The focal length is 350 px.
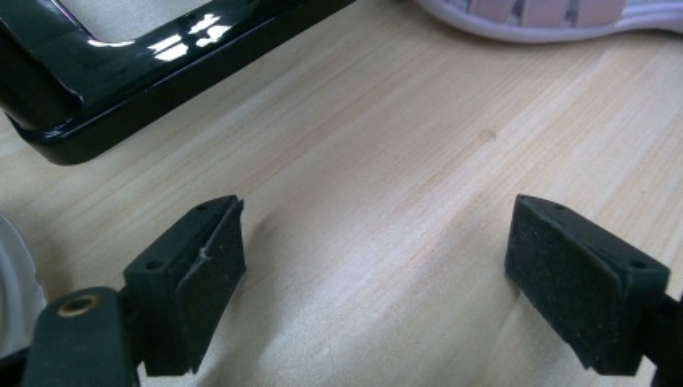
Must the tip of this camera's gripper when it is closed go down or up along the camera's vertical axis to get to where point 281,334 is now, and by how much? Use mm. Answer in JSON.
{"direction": "down", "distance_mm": 30}

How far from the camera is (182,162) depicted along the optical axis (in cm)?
12.0

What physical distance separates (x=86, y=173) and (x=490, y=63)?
15.7 cm

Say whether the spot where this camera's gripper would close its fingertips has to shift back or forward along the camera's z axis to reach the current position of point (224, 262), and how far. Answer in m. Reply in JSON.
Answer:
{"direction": "back", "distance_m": 0.033}

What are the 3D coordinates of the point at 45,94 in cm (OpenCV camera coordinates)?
(-8.8, -3.0, 10.3)

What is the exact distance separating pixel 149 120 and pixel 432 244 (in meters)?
0.108

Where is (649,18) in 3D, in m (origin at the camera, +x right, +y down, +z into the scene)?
(0.128, -0.073, 0.145)

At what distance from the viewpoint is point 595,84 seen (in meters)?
0.138

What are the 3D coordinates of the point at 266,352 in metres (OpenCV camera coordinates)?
(-0.020, 0.042, 0.092)

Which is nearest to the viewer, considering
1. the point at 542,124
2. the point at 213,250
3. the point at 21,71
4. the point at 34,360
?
the point at 34,360

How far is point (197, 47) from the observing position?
13.0 cm

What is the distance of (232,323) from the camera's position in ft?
0.313

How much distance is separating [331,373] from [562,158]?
4.09 inches

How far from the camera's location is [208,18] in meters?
0.138

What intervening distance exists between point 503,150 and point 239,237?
0.307 feet

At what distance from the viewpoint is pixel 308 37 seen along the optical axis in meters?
0.151

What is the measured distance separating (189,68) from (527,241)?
12.2 cm

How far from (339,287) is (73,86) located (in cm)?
11.3

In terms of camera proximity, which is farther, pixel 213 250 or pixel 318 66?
pixel 318 66

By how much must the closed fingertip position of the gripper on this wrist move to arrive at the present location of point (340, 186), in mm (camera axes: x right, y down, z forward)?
(-10, -10, 2)

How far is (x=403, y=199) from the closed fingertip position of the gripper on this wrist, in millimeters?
12

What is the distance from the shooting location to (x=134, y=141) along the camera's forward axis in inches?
4.88

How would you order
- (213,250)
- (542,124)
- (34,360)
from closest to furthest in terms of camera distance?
(34,360), (213,250), (542,124)

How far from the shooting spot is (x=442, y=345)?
93mm

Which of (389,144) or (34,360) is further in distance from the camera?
(389,144)

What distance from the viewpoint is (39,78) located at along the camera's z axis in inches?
3.97

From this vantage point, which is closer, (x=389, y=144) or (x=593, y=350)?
(x=593, y=350)
